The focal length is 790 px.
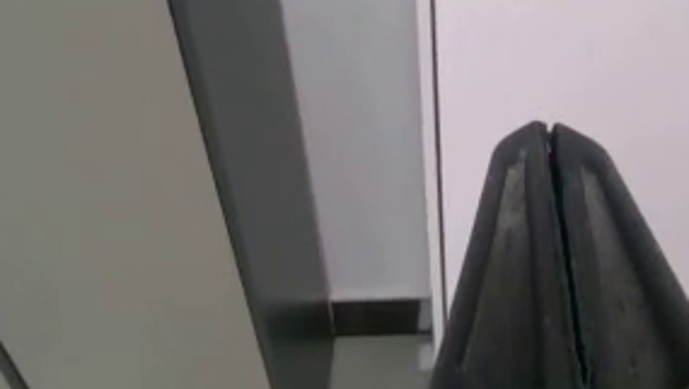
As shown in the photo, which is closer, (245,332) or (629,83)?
(629,83)

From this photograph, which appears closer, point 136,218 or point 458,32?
point 458,32

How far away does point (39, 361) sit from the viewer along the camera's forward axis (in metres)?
0.944

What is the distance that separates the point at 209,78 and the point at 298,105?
373 mm

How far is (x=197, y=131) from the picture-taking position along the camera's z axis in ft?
2.349

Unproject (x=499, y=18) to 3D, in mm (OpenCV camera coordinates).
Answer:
(120, -138, 612)

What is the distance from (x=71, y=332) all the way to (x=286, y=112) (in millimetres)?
335

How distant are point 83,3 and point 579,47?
38.4cm

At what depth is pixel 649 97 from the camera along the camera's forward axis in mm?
649

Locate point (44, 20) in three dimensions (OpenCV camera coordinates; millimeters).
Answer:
(-226, -134, 658)

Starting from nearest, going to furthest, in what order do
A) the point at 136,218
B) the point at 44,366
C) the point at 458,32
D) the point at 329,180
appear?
the point at 458,32, the point at 136,218, the point at 44,366, the point at 329,180

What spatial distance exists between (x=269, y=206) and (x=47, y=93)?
0.882ft

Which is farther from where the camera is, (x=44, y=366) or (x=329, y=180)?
(x=329, y=180)

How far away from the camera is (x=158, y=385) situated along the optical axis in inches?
37.78

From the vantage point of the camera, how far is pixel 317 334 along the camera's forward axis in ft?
3.821

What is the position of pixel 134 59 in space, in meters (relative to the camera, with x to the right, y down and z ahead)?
(-0.164, -0.108, 0.673)

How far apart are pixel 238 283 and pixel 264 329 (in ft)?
0.240

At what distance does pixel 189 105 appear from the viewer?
699mm

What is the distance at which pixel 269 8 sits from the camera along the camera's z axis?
90.8 centimetres

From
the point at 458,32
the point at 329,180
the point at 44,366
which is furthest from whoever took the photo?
the point at 329,180

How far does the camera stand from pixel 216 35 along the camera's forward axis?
0.711 meters

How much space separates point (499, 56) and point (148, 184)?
0.339 m

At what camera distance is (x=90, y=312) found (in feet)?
2.894
